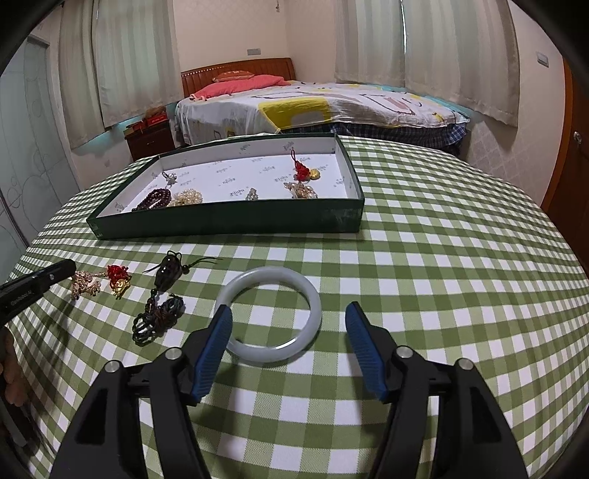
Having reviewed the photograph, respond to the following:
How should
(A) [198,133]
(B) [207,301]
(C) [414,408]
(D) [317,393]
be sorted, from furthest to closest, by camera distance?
(A) [198,133], (B) [207,301], (D) [317,393], (C) [414,408]

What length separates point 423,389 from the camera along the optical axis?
0.170 ft

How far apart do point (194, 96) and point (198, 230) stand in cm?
223.2

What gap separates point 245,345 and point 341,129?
0.675 meters

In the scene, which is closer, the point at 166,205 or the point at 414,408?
the point at 414,408

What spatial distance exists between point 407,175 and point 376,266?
0.198 metres

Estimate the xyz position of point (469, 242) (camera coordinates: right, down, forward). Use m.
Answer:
(0.185, -0.010, 0.173)

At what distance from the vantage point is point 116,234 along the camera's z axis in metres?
0.218

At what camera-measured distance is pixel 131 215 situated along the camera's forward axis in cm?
19.4

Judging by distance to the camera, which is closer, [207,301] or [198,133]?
[207,301]

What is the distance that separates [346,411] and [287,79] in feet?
10.153

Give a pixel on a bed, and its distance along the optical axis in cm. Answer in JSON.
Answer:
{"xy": [316, 102], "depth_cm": 53.6}

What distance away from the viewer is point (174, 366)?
0.064 m

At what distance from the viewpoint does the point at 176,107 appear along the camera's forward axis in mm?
1770

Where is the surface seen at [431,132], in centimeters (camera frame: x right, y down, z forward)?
(72.4, -60.2, 84.2)

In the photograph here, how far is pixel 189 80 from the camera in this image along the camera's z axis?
169.9 cm

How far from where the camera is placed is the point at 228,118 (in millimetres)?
653

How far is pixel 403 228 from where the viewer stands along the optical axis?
0.637 feet

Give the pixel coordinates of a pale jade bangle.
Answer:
[272,318]
